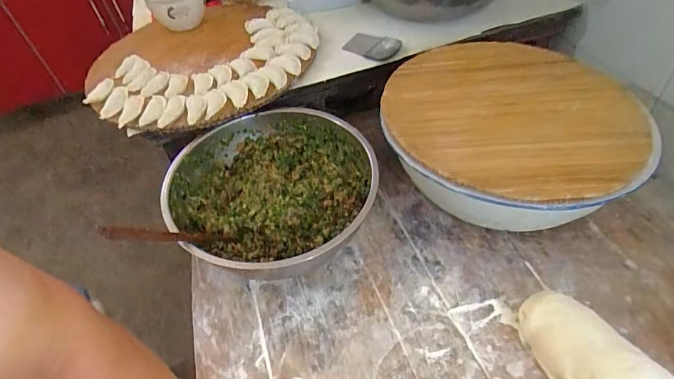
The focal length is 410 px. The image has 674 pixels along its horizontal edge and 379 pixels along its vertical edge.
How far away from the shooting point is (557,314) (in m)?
0.462

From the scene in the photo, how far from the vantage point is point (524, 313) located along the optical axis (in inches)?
19.61

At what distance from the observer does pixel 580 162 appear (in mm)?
500

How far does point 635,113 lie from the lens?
550 millimetres

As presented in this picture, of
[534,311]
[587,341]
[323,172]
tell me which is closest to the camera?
[587,341]

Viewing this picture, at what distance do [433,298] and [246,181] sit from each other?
1.105 ft

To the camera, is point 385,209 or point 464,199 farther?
point 385,209

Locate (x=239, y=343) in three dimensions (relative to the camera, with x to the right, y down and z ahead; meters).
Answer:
(-0.129, 0.202, 0.533)

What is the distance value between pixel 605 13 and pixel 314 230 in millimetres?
690

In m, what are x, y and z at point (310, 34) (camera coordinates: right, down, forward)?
(-0.051, -0.301, 0.787)

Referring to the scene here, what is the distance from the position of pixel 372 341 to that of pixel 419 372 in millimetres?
68

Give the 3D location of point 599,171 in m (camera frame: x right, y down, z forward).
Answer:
(0.315, -0.022, 0.486)

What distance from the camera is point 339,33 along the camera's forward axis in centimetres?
79.6

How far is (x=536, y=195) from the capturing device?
468mm

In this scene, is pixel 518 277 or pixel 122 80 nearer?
pixel 518 277

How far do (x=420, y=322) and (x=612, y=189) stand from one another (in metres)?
0.281

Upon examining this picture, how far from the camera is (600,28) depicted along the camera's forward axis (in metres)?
0.791

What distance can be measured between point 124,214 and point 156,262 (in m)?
0.379

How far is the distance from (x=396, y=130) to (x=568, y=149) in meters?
0.220

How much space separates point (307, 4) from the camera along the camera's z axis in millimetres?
905

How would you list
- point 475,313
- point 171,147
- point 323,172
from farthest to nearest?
point 171,147, point 323,172, point 475,313

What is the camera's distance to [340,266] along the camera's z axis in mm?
602

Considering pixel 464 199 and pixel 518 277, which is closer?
pixel 464 199
